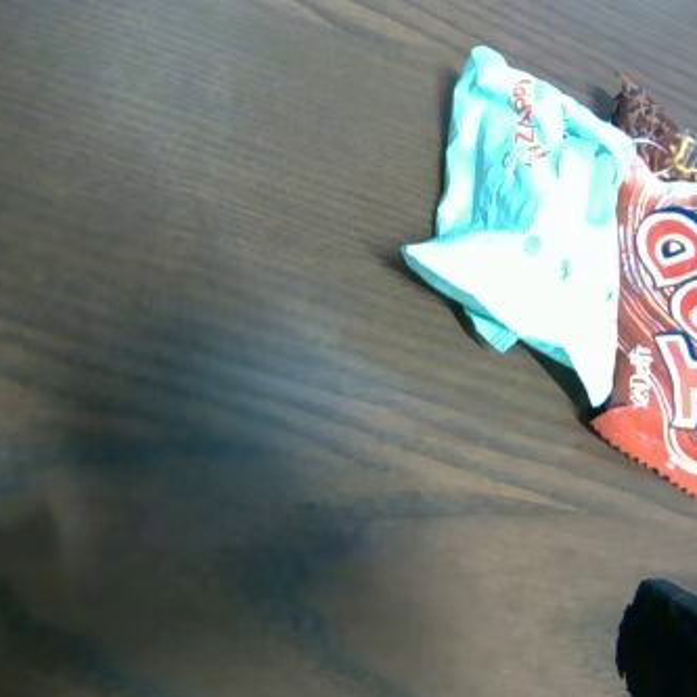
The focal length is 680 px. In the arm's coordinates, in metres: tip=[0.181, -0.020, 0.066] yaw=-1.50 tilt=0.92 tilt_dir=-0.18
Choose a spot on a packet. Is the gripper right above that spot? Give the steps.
Packet: at (656, 421)
Spot straight below the gripper: (179, 646)
Gap right in the picture ≈ 0.153 m
Gap up in the picture ≈ 0.073 m
Picture right, in the arm's axes = (cos(yaw), sin(yaw)) = (cos(-1.50), sin(-1.50)) = (0.071, -0.997)
Picture up, in the arm's axes = (-sin(yaw), cos(yaw)) = (0.997, 0.071)
Move = gap right · picture right + gap up · picture up = 0.153 · (0.071, -0.997) + 0.073 · (0.997, 0.071) = (0.084, -0.147) m
Goal = tip + move = (0.181, -0.020) + (0.084, -0.147) = (0.265, -0.167) m
Length of the move = √(0.084² + (-0.147)²) = 0.169 m
Lined up (within 0.02 m)? 0.169 ≥ 0.02, so no
